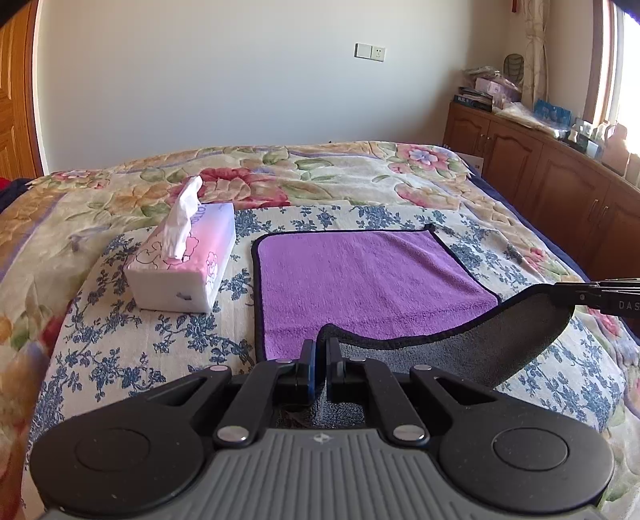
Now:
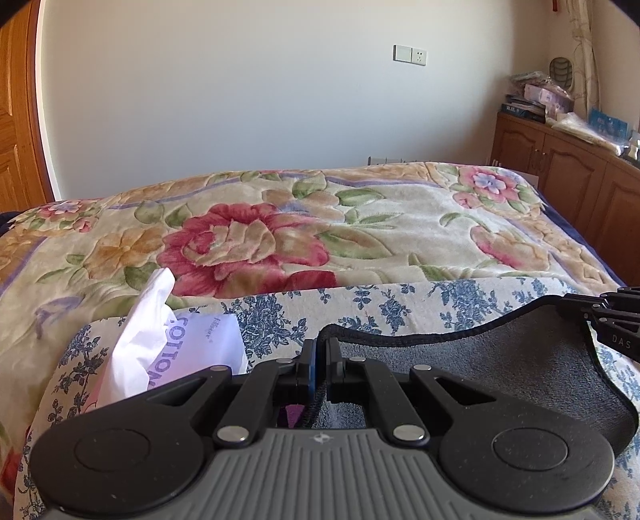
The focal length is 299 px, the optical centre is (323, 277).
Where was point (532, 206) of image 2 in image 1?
[459, 174]
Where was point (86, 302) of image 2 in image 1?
[114, 226]
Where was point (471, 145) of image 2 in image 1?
[424, 131]
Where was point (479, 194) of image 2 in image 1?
[411, 164]
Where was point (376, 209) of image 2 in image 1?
[324, 171]
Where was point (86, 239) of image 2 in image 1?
[103, 192]
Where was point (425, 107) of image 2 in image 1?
[382, 97]
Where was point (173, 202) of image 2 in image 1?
[171, 167]
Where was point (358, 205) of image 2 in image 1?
[311, 169]
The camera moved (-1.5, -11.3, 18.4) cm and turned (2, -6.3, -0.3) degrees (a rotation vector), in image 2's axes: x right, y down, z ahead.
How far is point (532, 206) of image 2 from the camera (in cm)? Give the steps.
In image 1: (459, 174)
Lens distortion: too large to triangulate
Depth ~ 61.4 cm
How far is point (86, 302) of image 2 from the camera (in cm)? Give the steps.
In image 1: (114, 226)
Lens distortion: too large to triangulate
Depth ~ 30.6 cm
